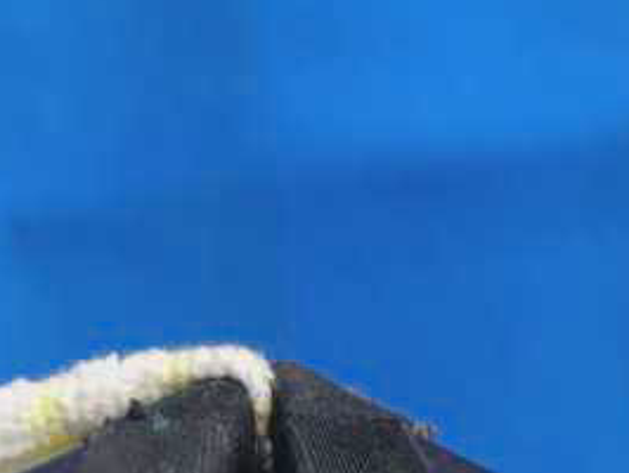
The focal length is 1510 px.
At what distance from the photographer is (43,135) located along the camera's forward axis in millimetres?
300

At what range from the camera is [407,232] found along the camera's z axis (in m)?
0.291

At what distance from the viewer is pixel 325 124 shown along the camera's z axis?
0.304 meters

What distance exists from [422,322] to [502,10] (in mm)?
77

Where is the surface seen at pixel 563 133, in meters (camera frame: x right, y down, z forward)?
(0.049, -0.020, 0.304)

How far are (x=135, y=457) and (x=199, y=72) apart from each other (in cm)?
20.5

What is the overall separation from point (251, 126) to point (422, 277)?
1.88 inches

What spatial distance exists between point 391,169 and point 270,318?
0.041 meters

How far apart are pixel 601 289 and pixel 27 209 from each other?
0.362 ft

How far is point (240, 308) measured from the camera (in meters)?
0.281

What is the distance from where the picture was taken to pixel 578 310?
0.282 m

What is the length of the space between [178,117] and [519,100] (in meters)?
0.068

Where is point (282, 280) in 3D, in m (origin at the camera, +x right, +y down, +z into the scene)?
(-0.006, 0.008, 0.284)

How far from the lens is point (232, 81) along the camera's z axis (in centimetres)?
30.9

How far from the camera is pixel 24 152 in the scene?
0.298m

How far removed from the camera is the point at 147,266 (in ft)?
0.934

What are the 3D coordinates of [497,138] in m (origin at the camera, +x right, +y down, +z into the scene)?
(0.036, -0.019, 0.303)

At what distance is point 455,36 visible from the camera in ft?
1.038
